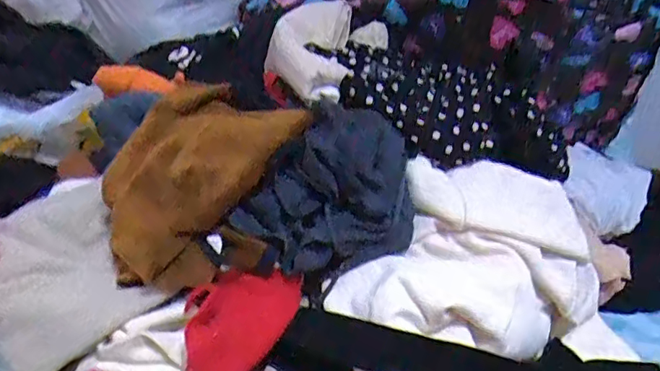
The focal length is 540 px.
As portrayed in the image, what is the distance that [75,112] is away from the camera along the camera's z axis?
0.909 metres

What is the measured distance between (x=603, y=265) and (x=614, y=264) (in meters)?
0.034

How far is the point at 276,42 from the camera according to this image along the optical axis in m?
0.800

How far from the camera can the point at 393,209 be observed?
0.681 meters

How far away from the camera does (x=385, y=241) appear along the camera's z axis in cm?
67.1

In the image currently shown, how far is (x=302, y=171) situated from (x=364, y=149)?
0.088 meters

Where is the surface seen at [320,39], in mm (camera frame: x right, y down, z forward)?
(-14, -219, 814)

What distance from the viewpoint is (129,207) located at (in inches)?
23.36

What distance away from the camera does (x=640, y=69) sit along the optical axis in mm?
981

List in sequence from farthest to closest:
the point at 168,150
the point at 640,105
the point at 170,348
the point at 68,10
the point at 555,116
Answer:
the point at 68,10, the point at 640,105, the point at 555,116, the point at 168,150, the point at 170,348

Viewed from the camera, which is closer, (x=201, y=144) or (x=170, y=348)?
(x=170, y=348)

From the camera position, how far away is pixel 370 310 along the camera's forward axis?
0.594m

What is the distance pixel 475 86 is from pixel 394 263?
36.5 centimetres

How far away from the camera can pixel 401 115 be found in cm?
72.3

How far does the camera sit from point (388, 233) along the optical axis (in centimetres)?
67.3

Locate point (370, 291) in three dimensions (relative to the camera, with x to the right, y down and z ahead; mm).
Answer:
(45, 120, 614)

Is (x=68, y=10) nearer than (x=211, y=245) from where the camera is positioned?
No

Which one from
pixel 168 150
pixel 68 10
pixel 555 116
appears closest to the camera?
pixel 168 150

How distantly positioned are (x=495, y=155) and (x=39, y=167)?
2.213 feet

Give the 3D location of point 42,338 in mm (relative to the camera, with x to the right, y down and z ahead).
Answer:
(-324, 173, 613)

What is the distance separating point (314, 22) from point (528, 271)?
0.462 meters

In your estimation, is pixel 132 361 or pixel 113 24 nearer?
pixel 132 361

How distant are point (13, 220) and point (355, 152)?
0.432 m
